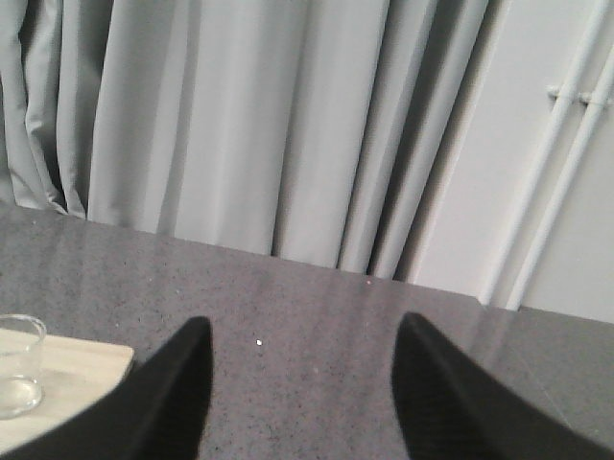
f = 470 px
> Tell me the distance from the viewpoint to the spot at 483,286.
~0.778 m
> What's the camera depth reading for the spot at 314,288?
~0.687 m
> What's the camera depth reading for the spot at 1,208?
~0.711 m
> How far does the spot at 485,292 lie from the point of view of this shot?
~0.773 m
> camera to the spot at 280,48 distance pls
~0.660 m
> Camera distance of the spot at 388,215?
~0.766 m
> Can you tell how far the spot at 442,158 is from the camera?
~0.732 m
